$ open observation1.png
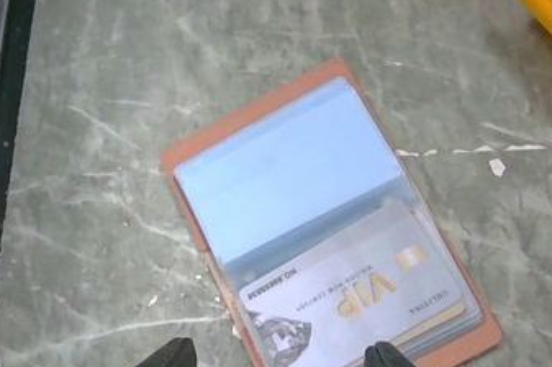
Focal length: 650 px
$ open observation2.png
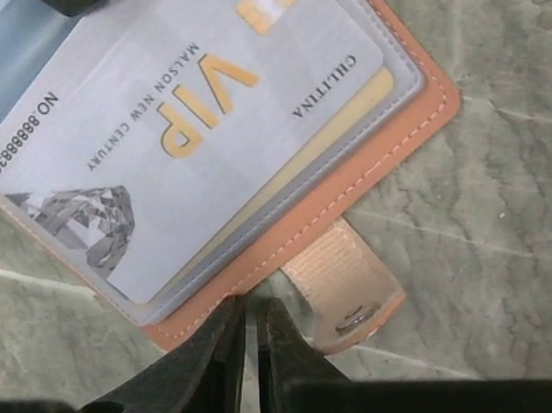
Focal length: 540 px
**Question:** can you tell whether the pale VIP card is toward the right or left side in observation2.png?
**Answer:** left

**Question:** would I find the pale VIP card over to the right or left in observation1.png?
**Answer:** right

